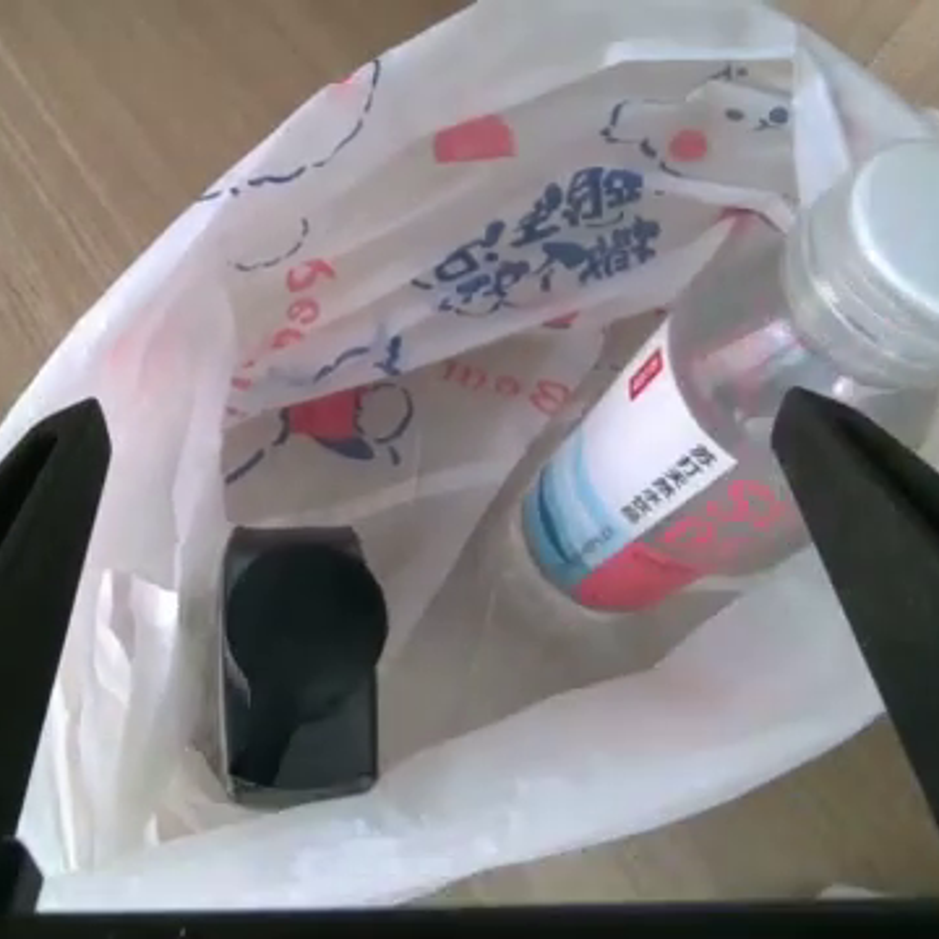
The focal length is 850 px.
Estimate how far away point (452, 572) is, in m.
0.301
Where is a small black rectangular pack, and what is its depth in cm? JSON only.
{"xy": [298, 650], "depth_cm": 15.8}
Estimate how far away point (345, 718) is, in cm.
16.3
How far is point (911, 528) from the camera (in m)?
0.089
